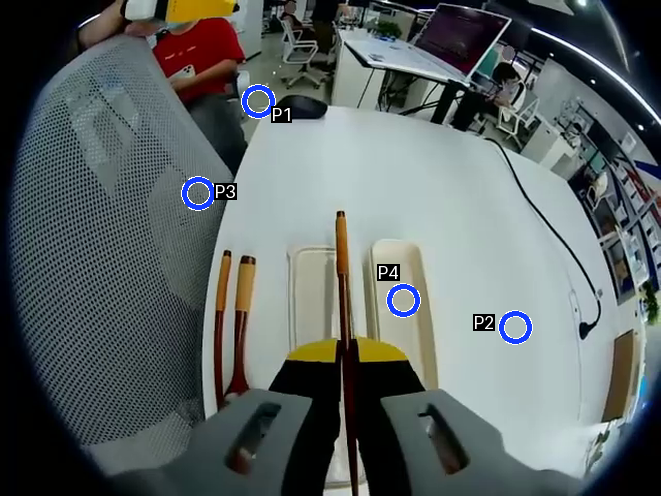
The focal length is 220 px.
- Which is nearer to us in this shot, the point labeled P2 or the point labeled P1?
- The point labeled P2
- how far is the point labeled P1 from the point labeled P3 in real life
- 93.8 inches
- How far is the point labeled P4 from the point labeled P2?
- 6.9 inches
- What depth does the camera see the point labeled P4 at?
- 7.9 inches
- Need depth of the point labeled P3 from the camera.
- 7.9 inches
